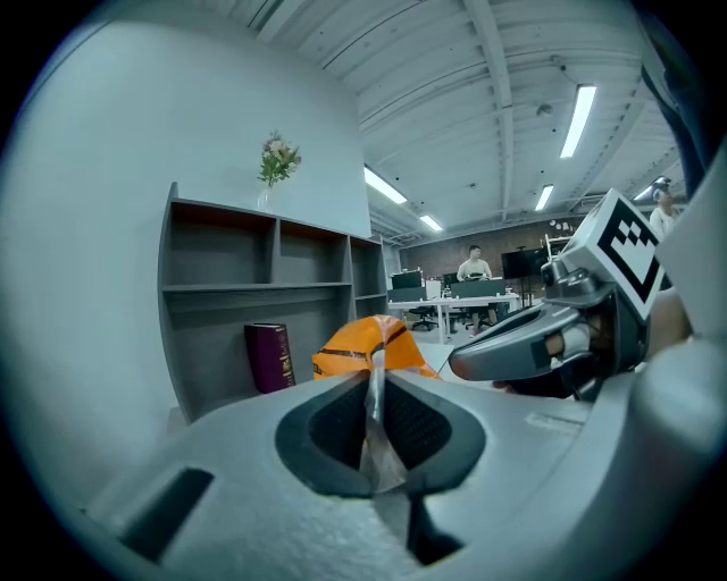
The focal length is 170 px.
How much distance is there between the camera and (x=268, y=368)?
16.79 inches

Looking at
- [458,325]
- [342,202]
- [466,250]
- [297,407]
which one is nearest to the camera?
[297,407]

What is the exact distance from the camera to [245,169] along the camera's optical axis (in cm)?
48.8

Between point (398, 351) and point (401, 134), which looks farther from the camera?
point (401, 134)

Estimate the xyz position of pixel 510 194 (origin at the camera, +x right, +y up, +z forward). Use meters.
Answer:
(3.038, 1.993, 2.669)

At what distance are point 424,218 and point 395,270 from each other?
1.69 m

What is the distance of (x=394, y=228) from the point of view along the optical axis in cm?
420.8

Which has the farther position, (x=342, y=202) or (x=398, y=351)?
(x=342, y=202)

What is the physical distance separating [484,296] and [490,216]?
3.10 metres

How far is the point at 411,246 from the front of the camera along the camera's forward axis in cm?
500.5

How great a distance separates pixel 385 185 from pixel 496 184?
7.820ft

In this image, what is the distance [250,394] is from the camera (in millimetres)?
434

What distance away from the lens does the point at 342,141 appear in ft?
2.97

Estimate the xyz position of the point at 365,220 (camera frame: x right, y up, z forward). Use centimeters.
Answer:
(0.0, 43.1, 102.6)

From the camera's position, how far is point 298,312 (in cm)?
64.0

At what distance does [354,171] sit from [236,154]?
72.6 centimetres

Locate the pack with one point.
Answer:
(369, 346)

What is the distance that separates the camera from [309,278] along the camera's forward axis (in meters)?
0.70
